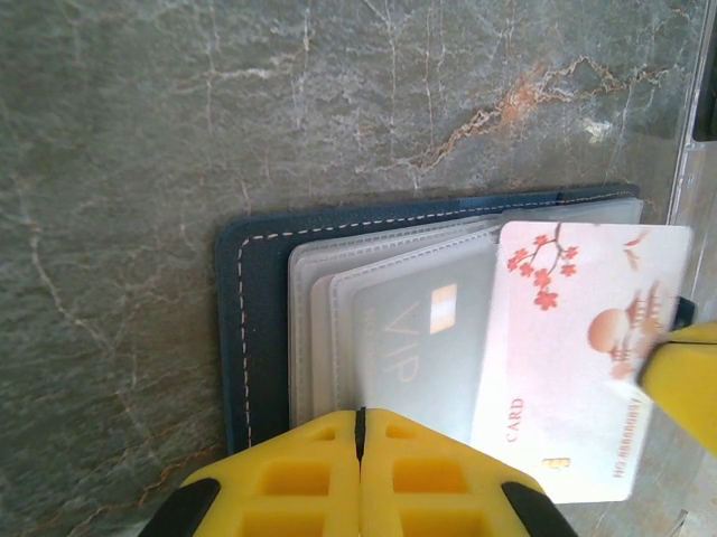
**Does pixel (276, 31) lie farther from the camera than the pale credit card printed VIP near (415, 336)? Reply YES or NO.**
NO

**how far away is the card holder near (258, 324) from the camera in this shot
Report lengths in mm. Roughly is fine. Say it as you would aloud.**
eighty-one millimetres

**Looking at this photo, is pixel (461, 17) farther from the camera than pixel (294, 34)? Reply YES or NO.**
YES

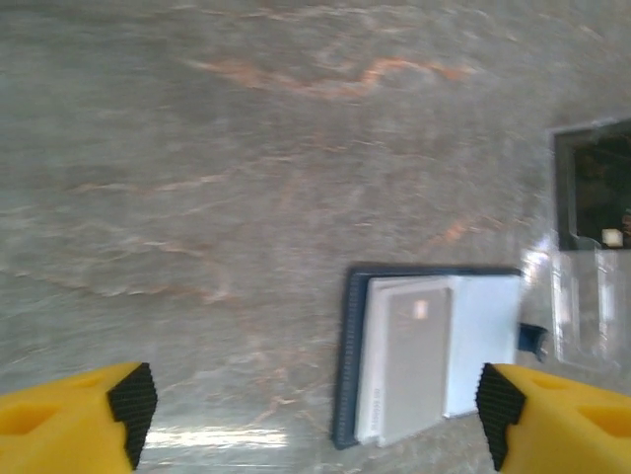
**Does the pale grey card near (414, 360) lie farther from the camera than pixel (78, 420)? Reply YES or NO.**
YES

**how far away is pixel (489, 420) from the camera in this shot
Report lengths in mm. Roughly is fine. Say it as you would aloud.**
eighty-eight millimetres

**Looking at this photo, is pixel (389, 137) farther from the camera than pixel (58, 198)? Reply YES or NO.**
YES

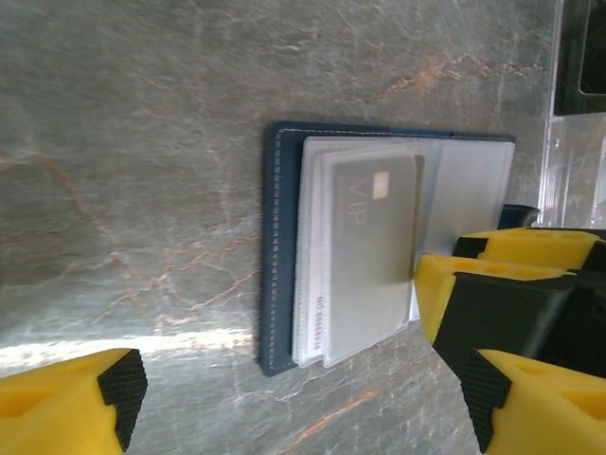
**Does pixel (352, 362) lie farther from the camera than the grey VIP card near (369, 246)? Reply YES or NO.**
YES

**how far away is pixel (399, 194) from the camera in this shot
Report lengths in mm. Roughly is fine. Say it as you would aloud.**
one hundred sixty-five millimetres

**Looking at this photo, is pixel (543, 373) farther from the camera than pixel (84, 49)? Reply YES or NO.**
NO

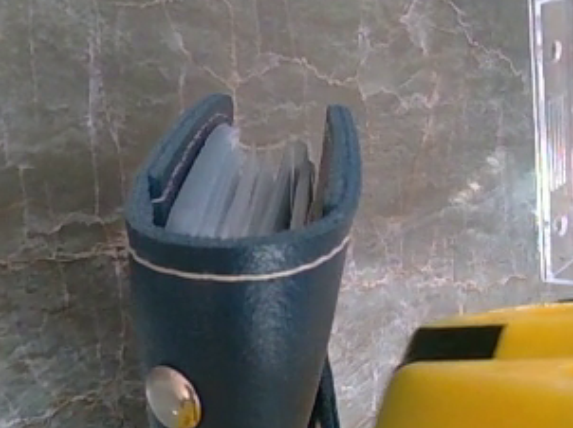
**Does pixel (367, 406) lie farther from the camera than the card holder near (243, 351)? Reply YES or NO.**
YES

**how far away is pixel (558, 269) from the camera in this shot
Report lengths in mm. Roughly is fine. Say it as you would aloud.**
two hundred eighty-two millimetres

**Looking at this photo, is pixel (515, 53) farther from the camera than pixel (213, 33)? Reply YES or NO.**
YES

